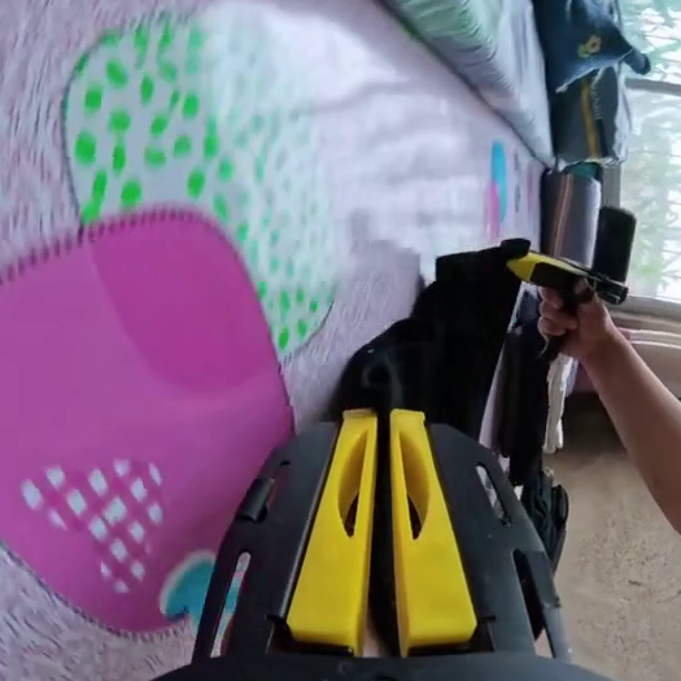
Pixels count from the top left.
The depth of the spot at pixel (298, 340) is 0.181 m.
Relative to the camera, the spot at pixel (511, 441) sits at a depth of 0.764 m.
The depth at the spot at pixel (165, 528) is 0.116 m.
The distance of the spot at pixel (367, 218) from the spot at pixel (286, 126) is about 0.085 m.
